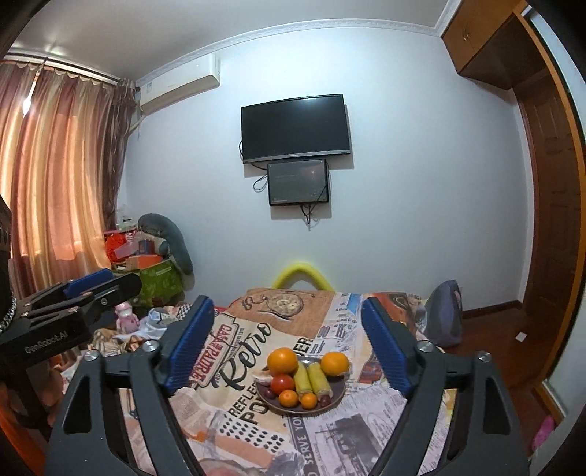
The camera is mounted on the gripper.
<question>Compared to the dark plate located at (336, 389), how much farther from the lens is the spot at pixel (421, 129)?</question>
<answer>0.84 m</answer>
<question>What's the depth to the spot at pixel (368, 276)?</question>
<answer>1.49 m</answer>
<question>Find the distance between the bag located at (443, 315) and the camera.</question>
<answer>1.17 m</answer>
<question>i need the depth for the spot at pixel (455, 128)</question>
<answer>1.16 m</answer>
